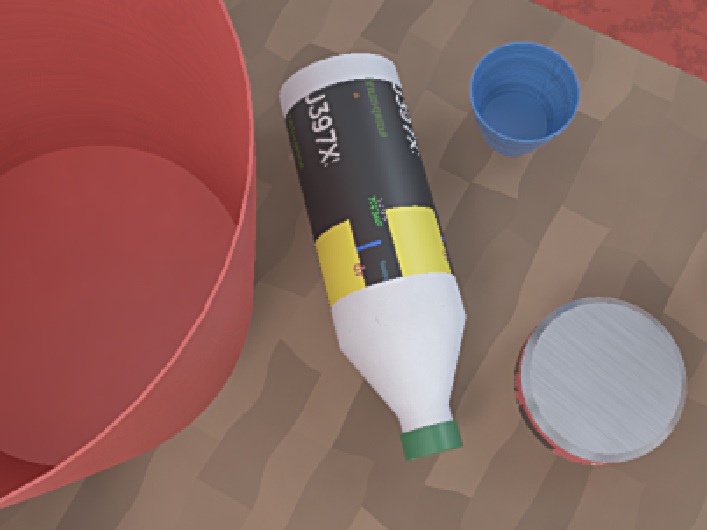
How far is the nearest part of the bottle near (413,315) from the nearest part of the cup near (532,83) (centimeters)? 3
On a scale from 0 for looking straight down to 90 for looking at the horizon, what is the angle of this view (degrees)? 15
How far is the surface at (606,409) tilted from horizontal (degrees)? 0
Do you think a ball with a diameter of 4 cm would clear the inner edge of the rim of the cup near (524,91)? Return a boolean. true
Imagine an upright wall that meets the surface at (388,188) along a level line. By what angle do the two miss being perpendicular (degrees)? 16
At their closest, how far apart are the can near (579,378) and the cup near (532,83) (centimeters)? 9
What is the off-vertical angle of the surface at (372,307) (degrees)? 66
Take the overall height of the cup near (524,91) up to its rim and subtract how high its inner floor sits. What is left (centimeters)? 4
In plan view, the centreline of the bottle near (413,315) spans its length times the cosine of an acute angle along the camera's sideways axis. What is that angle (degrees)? 76
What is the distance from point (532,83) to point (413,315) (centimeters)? 17
